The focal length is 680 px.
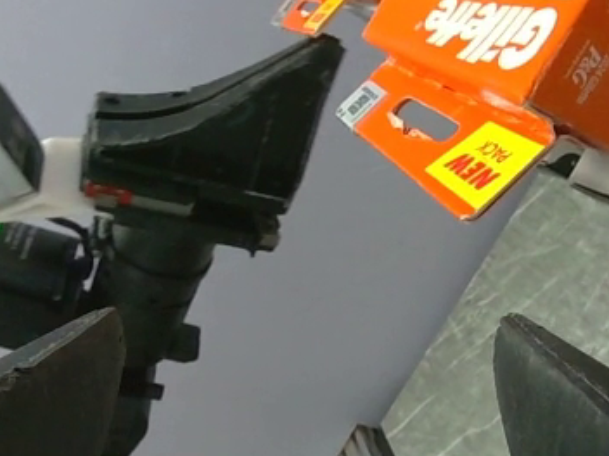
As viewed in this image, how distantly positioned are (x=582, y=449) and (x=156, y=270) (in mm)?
287

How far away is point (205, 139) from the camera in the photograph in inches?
12.58

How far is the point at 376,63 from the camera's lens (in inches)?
30.32

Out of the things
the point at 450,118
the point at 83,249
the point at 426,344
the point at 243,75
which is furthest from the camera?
the point at 426,344

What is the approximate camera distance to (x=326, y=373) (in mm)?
916

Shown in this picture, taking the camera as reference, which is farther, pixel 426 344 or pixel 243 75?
pixel 426 344

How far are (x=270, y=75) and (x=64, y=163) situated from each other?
0.344 ft

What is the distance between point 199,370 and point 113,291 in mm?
530

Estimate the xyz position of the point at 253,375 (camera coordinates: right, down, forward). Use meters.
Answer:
(-0.067, 0.194, 0.893)

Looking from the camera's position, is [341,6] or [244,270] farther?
[244,270]

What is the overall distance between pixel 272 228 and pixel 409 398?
0.62m

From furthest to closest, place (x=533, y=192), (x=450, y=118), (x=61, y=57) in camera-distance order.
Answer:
1. (x=533, y=192)
2. (x=61, y=57)
3. (x=450, y=118)

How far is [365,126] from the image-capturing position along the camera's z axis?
19.2 centimetres

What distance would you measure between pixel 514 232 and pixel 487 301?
0.299 feet

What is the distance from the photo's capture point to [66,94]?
0.72 m

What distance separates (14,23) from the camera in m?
0.68

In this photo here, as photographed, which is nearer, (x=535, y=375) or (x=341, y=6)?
(x=535, y=375)

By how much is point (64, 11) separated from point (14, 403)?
666 millimetres

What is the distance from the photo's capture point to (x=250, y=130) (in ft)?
1.07

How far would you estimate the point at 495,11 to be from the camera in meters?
0.15

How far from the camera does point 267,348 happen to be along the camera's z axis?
2.894ft

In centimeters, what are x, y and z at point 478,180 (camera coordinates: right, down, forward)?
(3.5, -0.9, 13.5)

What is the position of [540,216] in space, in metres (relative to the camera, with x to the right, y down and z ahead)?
(0.279, -0.013, 0.794)
